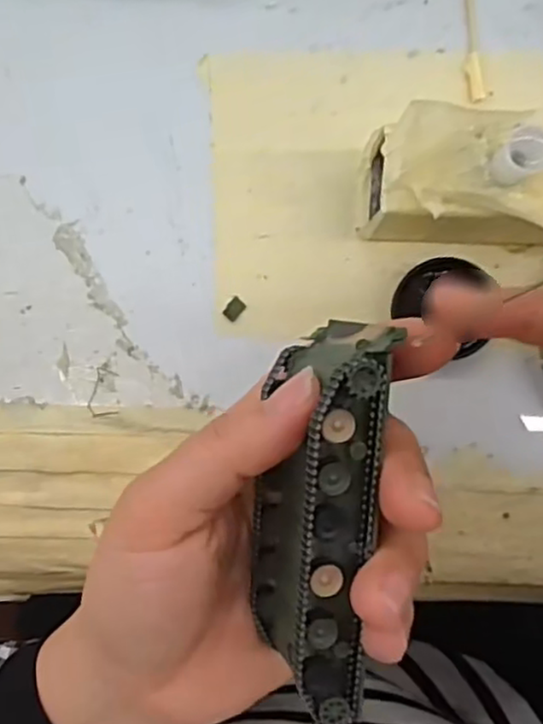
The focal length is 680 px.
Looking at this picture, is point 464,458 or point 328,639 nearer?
point 328,639

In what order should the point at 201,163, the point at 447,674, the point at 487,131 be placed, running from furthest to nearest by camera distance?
1. the point at 447,674
2. the point at 201,163
3. the point at 487,131

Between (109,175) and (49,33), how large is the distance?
6.3 centimetres

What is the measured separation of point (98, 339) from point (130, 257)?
0.110 feet

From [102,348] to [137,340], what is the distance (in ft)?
0.045

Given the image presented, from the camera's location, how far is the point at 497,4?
278mm

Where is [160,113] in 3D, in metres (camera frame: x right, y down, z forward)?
(-0.045, -0.095, 0.264)

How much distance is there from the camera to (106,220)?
259 mm

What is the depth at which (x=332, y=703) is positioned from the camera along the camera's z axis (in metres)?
0.168

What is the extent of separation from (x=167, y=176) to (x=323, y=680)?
0.185 metres

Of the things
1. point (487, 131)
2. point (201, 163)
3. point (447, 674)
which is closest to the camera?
point (487, 131)

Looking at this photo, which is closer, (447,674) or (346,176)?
(346,176)

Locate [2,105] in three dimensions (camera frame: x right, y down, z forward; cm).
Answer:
(-10.9, -10.2, 26.3)

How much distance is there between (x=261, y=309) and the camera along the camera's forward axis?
0.851 ft

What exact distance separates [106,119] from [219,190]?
53 mm

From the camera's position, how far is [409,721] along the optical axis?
0.265 meters

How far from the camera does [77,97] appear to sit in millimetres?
263

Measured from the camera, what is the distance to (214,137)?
26.5 centimetres

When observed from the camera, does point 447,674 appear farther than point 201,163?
Yes

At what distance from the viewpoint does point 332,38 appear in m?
0.273

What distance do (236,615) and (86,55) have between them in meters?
0.215

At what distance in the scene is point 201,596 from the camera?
18.2cm

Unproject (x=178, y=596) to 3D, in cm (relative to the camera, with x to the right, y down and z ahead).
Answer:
(-2.6, 6.4, 17.9)
